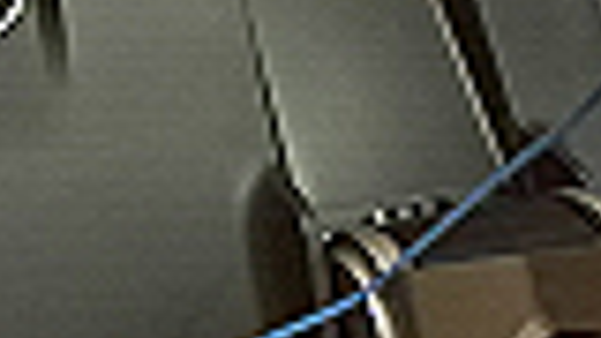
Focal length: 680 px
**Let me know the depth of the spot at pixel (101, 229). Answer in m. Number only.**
0.405

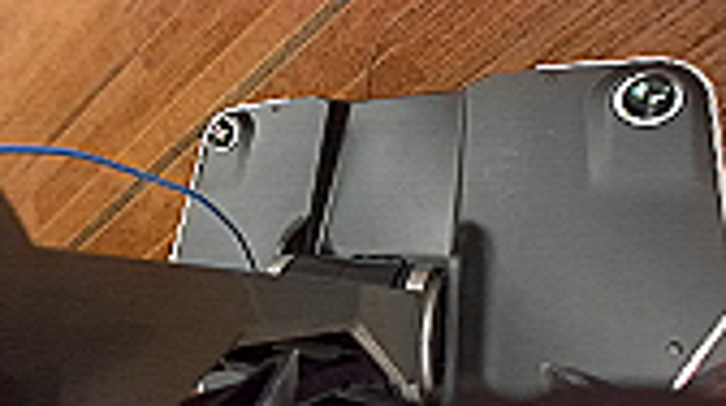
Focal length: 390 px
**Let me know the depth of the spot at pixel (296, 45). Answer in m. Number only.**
0.912

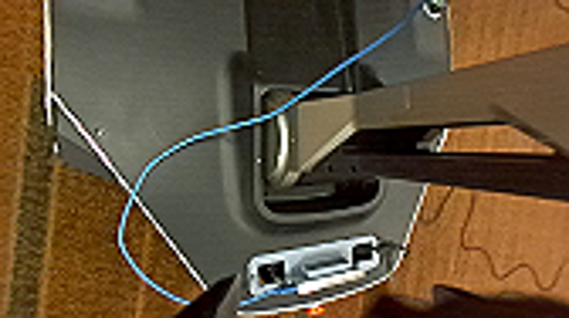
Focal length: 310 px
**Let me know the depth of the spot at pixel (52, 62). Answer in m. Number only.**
0.332

